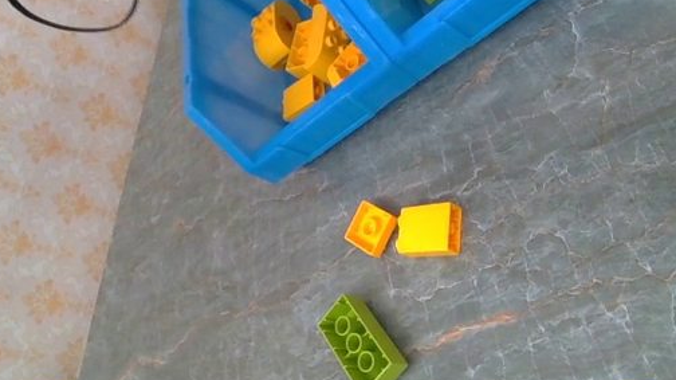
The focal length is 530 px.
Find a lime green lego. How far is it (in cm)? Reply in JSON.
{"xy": [370, 359], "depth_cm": 34.5}
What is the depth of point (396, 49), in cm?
34.0
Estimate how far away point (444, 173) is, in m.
0.360
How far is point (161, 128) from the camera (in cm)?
68.7
